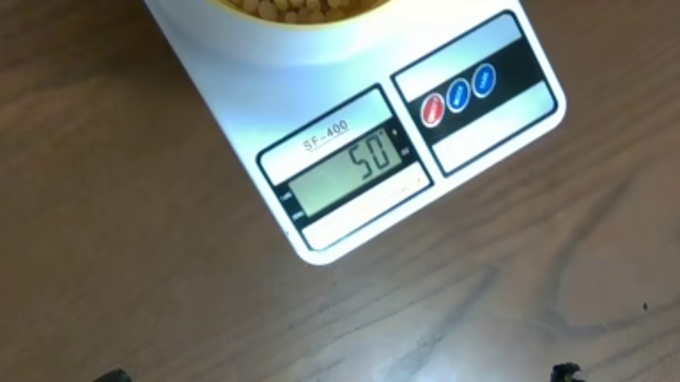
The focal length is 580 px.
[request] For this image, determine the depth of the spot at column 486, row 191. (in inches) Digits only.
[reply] 11.5
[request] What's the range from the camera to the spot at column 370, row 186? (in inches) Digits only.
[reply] 10.7
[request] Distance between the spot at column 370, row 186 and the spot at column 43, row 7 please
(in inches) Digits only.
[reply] 7.1
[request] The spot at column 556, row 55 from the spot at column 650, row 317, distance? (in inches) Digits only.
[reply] 5.8
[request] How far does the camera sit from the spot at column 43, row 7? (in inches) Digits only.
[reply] 11.1
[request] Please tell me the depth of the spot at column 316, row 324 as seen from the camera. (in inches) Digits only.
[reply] 11.3
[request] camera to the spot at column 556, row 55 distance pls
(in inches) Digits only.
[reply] 11.7
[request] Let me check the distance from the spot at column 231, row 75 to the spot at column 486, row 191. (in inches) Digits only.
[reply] 5.4
